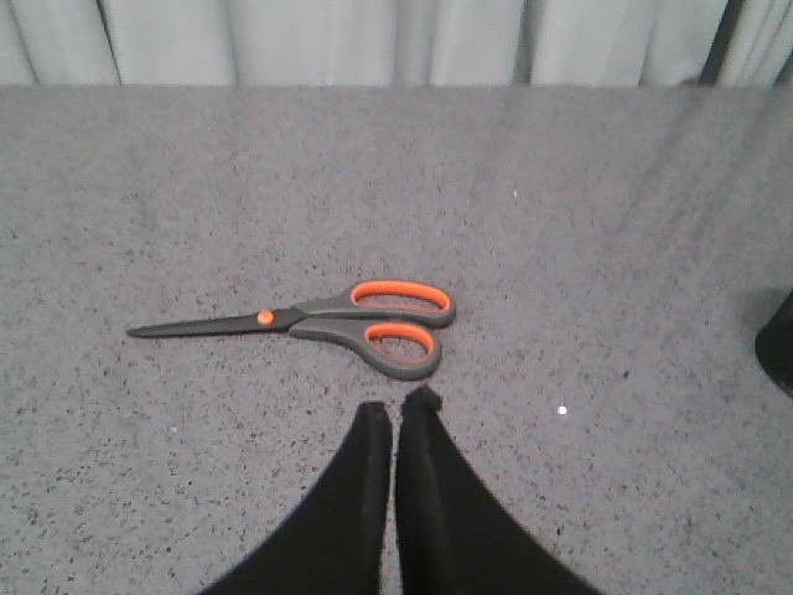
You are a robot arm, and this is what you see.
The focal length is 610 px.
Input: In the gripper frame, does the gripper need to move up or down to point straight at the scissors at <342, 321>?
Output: down
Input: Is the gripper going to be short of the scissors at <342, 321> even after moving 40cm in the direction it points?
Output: no
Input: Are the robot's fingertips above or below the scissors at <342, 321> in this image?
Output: below
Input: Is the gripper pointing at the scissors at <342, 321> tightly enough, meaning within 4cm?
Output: no
